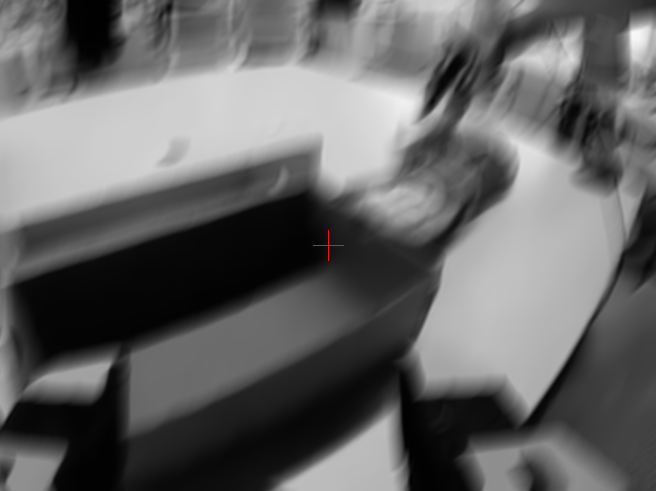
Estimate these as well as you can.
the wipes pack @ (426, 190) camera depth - 48cm.
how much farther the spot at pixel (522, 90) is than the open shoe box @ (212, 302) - 214cm.
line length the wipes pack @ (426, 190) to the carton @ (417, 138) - 8cm.
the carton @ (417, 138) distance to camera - 51cm.
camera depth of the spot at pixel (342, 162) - 61cm.
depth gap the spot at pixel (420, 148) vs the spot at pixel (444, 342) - 19cm.
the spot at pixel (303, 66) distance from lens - 116cm.
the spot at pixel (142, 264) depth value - 29cm.
